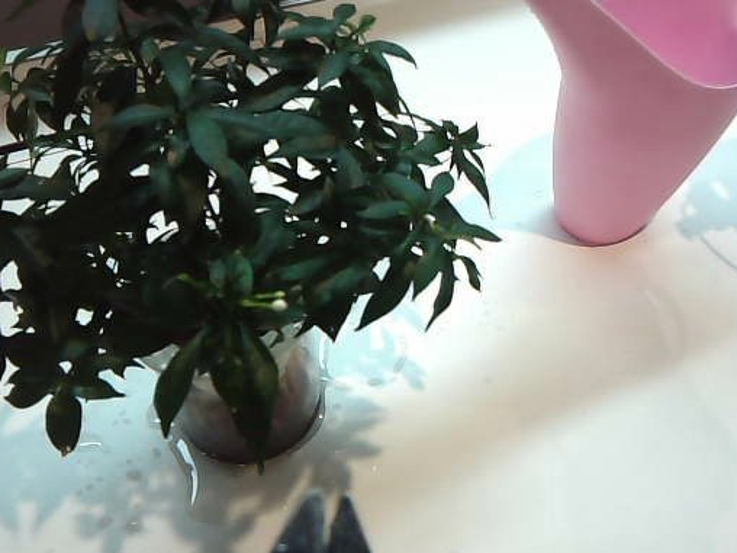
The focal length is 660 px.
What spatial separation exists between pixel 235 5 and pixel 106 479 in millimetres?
330

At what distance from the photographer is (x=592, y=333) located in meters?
0.519

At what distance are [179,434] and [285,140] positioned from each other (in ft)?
1.020

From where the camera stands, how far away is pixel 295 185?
0.819 ft

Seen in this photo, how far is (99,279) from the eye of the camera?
0.263 metres

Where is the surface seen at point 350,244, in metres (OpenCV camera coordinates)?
(-0.006, -0.011, 0.224)

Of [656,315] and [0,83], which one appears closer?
[0,83]

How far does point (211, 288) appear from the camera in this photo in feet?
0.601

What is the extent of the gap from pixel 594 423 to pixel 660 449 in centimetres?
4.7

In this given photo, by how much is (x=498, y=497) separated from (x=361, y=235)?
28.7 cm

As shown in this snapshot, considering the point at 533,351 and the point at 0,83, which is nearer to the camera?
the point at 0,83

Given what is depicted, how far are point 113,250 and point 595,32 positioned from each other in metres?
0.293

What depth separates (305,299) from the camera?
0.212m

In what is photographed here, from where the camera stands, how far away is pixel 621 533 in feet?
1.407

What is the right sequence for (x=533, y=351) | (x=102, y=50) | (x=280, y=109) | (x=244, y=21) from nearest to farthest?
(x=102, y=50) → (x=280, y=109) → (x=244, y=21) → (x=533, y=351)

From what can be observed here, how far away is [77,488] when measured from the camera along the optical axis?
44.9 centimetres

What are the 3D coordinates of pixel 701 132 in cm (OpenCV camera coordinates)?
(22.7, -9.8, 44.0)

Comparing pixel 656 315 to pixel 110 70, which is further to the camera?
pixel 656 315

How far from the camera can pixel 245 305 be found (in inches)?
6.99

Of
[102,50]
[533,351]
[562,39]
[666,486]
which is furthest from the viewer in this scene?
[533,351]

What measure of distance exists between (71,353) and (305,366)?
20.5cm

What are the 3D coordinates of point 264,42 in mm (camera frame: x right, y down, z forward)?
(-42, -95, 269)

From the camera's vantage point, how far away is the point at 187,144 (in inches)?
7.63
